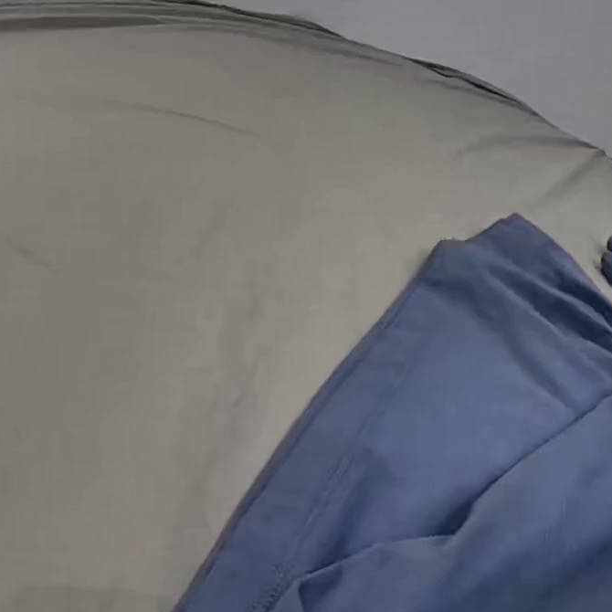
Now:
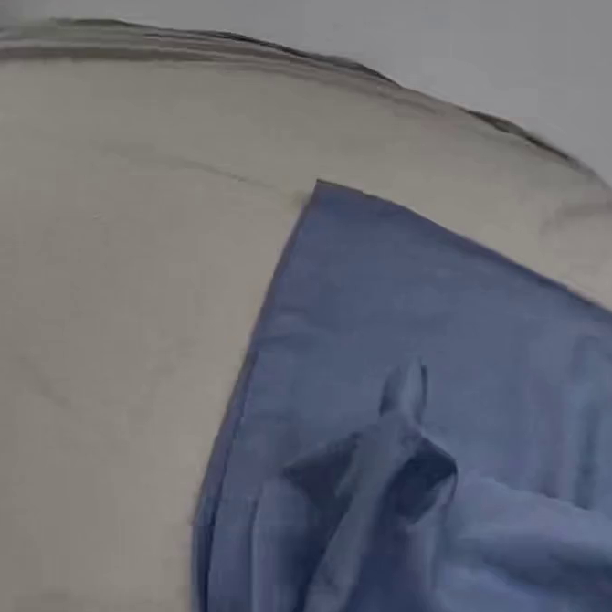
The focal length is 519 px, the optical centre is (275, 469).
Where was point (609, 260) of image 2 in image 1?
[526, 180]
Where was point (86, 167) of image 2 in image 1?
[58, 115]
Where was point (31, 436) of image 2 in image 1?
[28, 282]
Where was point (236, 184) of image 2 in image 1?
[184, 121]
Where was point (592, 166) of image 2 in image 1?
[539, 109]
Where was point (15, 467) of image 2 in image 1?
[17, 300]
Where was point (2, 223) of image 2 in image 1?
out of view
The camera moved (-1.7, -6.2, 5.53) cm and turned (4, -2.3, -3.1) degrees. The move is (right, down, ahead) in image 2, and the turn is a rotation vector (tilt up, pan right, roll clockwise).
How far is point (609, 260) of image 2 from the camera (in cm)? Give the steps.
In image 1: (526, 180)
Lens distortion: too large to triangulate
Depth by eye ≈ 45.1 cm
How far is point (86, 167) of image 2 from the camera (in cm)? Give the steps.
In image 1: (58, 115)
Lens distortion: too large to triangulate
Depth by eye ≈ 28.6 cm
